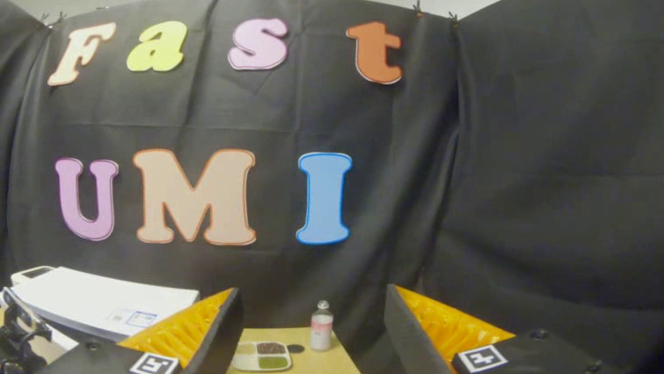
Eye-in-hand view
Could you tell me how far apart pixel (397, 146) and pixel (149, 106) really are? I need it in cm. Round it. 90 cm.
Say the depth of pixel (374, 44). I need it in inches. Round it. 38 in.
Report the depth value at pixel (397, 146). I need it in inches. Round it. 39 in.
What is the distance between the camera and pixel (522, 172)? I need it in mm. 717 mm.
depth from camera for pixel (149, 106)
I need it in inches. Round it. 31 in.
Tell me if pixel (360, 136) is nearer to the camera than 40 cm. No.
